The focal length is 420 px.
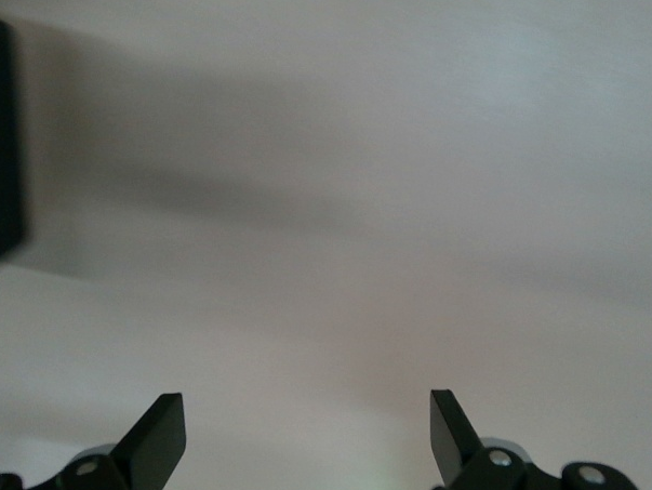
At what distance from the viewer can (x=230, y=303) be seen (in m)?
0.452

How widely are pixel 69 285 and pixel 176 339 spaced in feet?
0.424

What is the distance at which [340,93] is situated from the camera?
0.368 metres

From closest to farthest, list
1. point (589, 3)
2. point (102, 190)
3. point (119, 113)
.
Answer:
point (589, 3) → point (119, 113) → point (102, 190)

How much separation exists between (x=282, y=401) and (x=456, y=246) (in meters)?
0.270

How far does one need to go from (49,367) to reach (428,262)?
461 mm

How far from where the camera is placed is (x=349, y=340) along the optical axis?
45.5cm

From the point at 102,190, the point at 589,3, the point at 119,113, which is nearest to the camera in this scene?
the point at 589,3

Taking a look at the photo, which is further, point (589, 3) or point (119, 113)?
point (119, 113)

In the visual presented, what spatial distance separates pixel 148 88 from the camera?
0.382m

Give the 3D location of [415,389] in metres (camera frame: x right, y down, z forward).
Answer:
(0.102, 0.164, 0.469)

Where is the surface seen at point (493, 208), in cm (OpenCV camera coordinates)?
(15.9, -3.5, 39.1)

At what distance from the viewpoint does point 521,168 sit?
376 millimetres

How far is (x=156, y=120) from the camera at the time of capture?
0.391 metres

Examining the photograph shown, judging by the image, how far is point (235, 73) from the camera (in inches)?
14.57

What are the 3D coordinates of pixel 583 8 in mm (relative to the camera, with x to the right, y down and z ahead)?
(207, -190, 329)

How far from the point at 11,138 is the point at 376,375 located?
430 millimetres

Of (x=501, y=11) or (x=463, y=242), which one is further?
(x=463, y=242)

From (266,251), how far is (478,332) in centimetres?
23.8

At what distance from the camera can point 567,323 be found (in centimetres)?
42.6

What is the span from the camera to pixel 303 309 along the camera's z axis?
447mm

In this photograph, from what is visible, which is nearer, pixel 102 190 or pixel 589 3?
pixel 589 3

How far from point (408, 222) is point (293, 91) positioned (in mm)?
161
